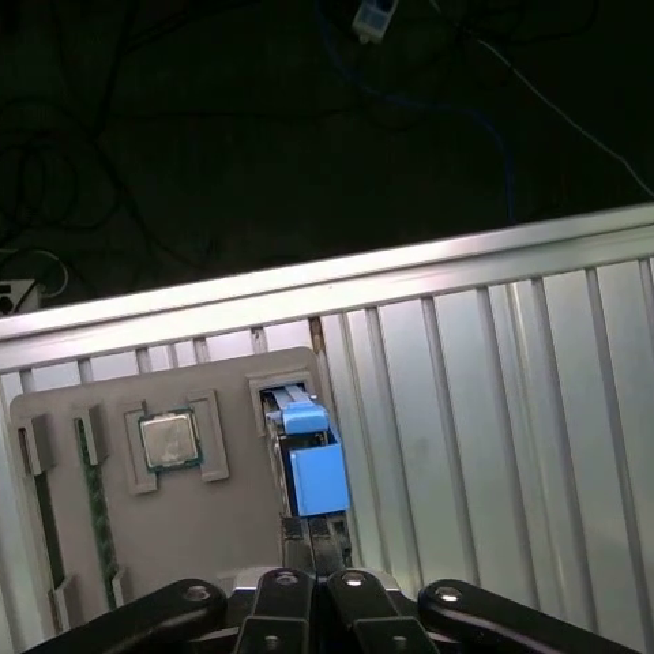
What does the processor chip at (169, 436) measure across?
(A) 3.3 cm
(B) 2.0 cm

(A)

